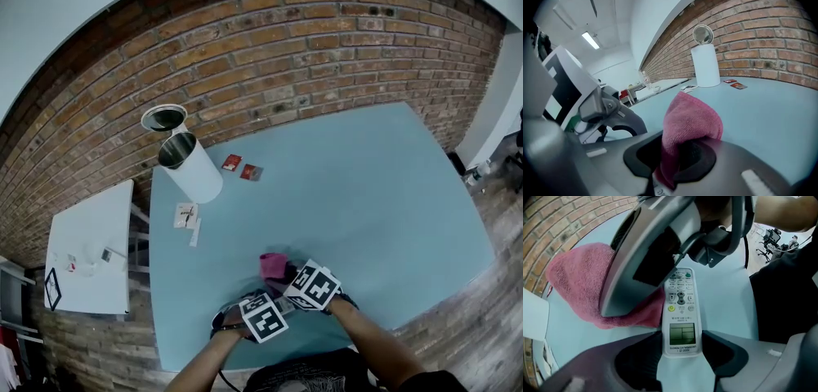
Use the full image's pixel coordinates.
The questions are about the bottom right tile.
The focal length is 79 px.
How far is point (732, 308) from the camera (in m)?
0.125
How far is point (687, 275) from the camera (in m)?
0.096
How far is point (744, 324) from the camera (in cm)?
11.5
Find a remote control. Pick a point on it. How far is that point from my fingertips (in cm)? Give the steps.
Where the fingertips would meet: at (687, 329), depth ≈ 11.0 cm
Remote control: at (681, 313), depth ≈ 7.7 cm
Ahead = object depth - fingertip depth = 7.7 - 11.0 = -3.3 cm
Right of the fingertips ≈ -0.8 cm
Down from the fingertips ≈ -3.3 cm
Straight-line distance = sqrt(ahead^2 + right^2 + down^2) = sqrt((-3.3)^2 + (-0.8)^2 + (-3.3)^2) = 4.7 cm
